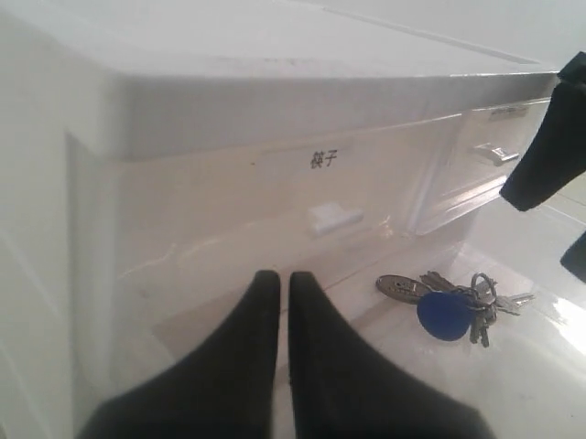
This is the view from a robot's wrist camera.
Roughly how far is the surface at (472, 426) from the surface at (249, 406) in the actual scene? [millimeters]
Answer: 26 millimeters.
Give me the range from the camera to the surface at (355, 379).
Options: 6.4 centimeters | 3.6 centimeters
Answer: 6.4 centimeters
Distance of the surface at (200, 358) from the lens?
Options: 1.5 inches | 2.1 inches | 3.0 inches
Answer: 3.0 inches
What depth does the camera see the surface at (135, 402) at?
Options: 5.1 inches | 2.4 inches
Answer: 2.4 inches
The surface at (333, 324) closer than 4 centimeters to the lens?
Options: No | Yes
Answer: No
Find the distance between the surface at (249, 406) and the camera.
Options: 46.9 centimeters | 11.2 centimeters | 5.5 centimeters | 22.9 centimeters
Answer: 5.5 centimeters
